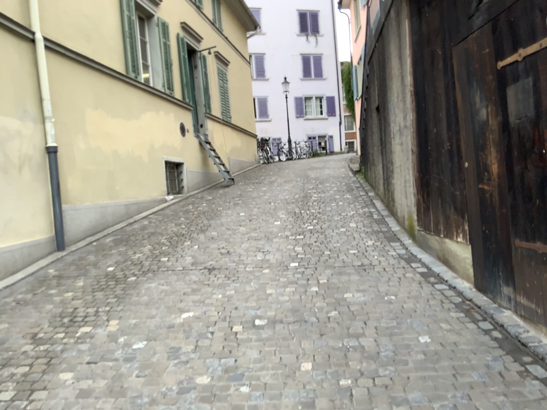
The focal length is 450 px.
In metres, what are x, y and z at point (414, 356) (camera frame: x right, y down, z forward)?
(0.94, 0.98, 2.90)

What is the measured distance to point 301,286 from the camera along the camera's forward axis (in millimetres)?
4266

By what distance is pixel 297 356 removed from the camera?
297 centimetres

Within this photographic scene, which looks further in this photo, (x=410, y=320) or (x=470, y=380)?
(x=410, y=320)

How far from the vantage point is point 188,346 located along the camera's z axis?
320cm

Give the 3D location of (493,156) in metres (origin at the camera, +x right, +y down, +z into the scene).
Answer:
(1.70, -0.37, 3.41)

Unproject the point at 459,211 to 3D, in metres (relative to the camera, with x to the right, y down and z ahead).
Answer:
(1.73, 0.06, 4.10)

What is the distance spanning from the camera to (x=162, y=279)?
4.71 metres

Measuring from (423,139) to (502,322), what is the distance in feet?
7.35

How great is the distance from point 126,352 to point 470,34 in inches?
140

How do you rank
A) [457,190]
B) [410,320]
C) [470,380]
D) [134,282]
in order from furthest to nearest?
[134,282] > [457,190] > [410,320] > [470,380]

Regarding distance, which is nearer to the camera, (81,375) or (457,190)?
(81,375)

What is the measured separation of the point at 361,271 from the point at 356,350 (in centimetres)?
163

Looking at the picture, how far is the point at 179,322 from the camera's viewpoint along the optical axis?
3.60 metres

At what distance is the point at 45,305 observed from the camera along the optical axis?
4270mm

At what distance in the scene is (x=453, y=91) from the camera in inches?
157

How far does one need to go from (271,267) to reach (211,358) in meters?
1.99

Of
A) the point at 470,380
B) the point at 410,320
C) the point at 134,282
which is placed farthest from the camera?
the point at 134,282

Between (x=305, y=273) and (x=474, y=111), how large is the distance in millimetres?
2180

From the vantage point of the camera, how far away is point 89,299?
14.1 feet

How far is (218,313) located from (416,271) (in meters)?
2.06

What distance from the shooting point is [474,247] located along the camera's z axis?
3.84 metres

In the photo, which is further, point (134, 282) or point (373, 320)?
point (134, 282)
